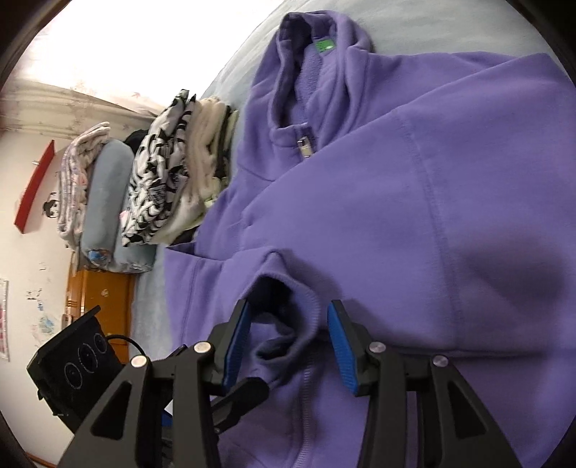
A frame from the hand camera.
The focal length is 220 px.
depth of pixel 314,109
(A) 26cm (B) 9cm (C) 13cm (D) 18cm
D

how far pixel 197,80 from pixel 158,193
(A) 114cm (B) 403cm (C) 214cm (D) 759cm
A

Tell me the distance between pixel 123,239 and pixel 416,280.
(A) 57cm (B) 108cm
A

